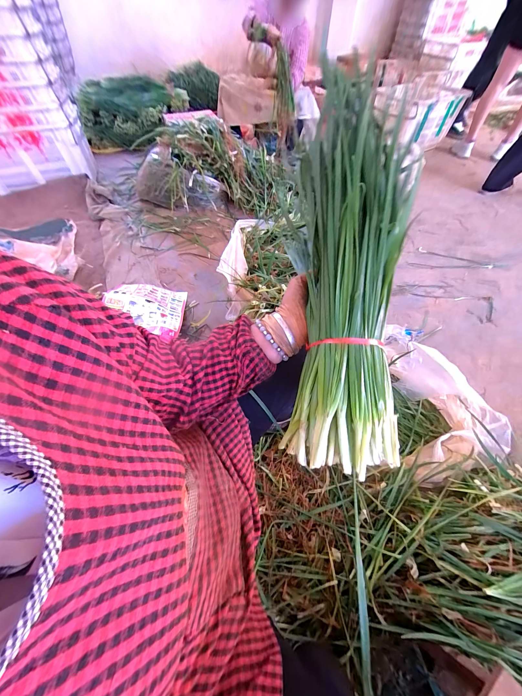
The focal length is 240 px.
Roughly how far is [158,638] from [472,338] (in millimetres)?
1378

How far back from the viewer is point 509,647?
1.312 feet

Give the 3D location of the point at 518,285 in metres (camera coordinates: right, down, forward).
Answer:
(1.350, -0.329, 1.249)

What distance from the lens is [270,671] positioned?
0.909 ft

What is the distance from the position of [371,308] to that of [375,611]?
641 mm

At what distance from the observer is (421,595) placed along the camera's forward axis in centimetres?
47.1

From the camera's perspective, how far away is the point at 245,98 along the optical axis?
1799mm

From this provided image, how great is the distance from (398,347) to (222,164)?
1.412 m

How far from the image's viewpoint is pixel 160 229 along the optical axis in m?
1.533

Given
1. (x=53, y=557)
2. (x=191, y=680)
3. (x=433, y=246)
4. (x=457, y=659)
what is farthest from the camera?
(x=433, y=246)

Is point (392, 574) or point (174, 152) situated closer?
point (392, 574)

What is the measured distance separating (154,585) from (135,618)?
0.018 meters

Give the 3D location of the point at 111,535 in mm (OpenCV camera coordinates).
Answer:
(-79, 99, 126)

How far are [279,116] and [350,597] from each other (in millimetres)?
2586

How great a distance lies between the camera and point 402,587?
50.5 cm

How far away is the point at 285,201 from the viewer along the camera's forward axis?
1655mm

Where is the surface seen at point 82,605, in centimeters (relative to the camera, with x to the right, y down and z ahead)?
(-8.7, 12.5, 11.6)

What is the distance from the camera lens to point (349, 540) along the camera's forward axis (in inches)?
22.29

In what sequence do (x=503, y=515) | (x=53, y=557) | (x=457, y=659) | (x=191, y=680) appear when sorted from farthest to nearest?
1. (x=503, y=515)
2. (x=457, y=659)
3. (x=191, y=680)
4. (x=53, y=557)

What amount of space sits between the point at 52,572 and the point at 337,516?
66.5 cm

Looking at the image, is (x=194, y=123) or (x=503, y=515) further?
(x=194, y=123)

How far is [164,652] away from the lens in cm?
15.8

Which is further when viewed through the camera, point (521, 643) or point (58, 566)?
point (521, 643)
